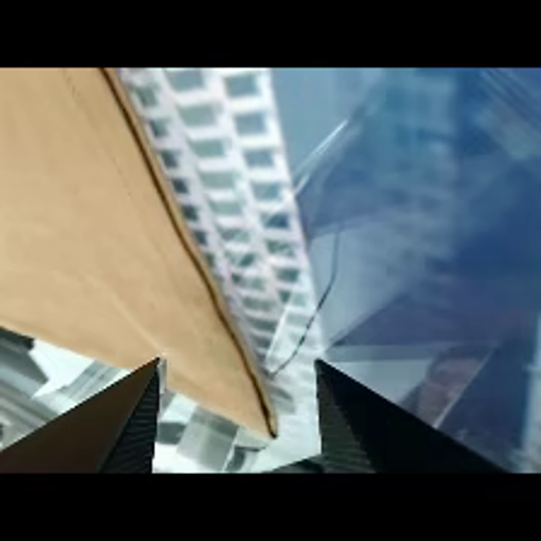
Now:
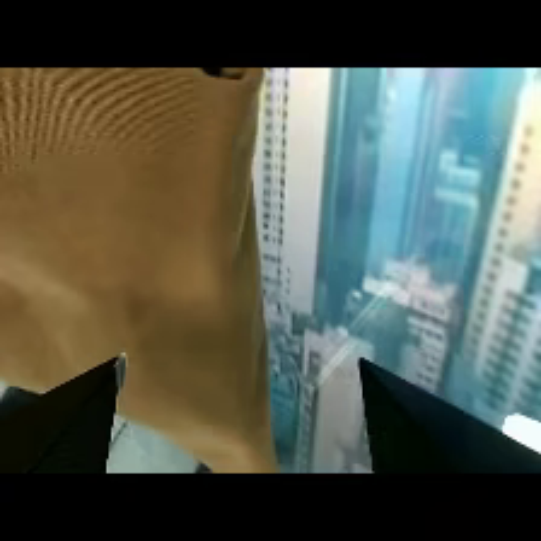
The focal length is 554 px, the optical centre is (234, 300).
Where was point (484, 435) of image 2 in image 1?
on the gripper
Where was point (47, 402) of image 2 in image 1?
on the gripper
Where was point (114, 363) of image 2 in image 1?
on the gripper
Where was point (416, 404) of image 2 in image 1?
on the gripper
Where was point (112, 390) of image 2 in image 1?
on the gripper
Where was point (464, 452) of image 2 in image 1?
on the gripper
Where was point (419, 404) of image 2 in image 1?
on the gripper
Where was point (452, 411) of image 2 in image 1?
on the gripper
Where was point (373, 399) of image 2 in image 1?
on the gripper
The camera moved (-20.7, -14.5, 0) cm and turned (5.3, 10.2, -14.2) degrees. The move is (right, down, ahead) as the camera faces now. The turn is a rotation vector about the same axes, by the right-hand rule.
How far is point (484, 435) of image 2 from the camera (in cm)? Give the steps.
In image 1: it moves with the camera, so can't triangulate
Depth by eye ~ 13.9 cm
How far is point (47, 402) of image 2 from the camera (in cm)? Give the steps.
In image 1: it moves with the camera, so can't triangulate
Depth by eye ~ 15.5 cm
